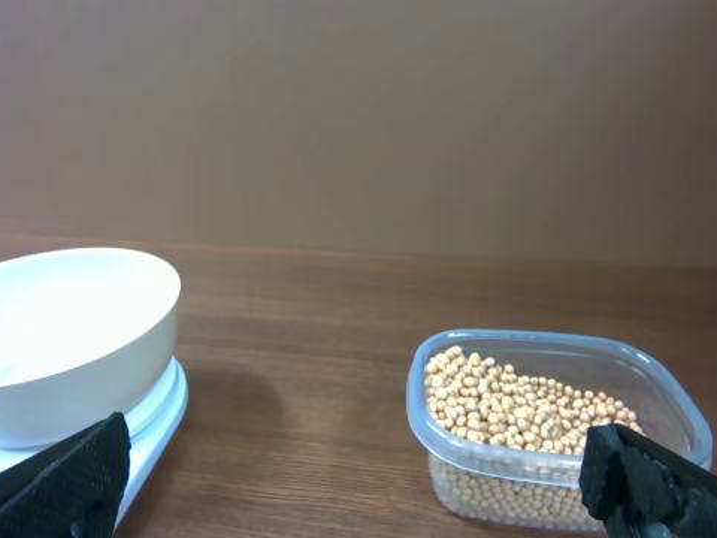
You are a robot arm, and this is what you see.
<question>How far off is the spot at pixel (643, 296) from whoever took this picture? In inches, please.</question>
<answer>20.8 inches</answer>
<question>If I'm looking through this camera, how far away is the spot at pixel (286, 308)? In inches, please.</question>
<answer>19.8 inches</answer>
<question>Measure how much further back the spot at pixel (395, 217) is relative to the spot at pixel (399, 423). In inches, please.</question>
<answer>10.1 inches</answer>
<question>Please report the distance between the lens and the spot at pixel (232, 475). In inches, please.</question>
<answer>12.3 inches</answer>
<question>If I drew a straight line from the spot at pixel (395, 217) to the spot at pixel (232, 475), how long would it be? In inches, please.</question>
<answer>15.0 inches</answer>
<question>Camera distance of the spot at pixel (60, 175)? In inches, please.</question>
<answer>25.1 inches</answer>
